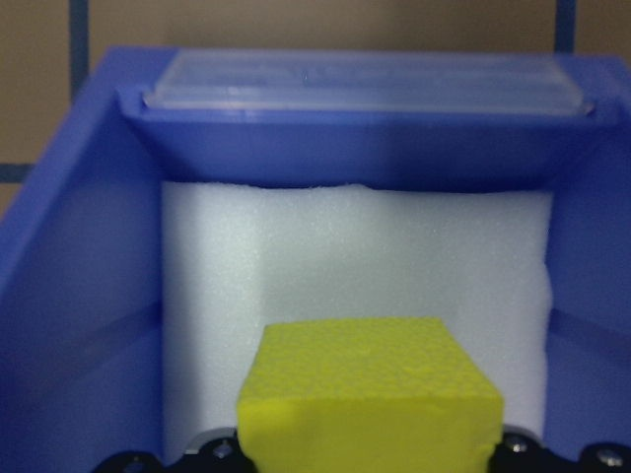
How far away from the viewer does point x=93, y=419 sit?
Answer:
Point x=93, y=419 appears at a camera distance of 149 millimetres.
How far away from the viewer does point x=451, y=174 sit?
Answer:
Point x=451, y=174 appears at a camera distance of 196 millimetres.
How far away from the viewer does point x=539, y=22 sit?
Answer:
Point x=539, y=22 appears at a camera distance of 219 millimetres.
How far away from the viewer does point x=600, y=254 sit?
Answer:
Point x=600, y=254 appears at a camera distance of 170 millimetres.
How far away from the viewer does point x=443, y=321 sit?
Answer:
Point x=443, y=321 appears at a camera distance of 204 millimetres.
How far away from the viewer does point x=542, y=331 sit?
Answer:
Point x=542, y=331 appears at a camera distance of 203 millimetres.
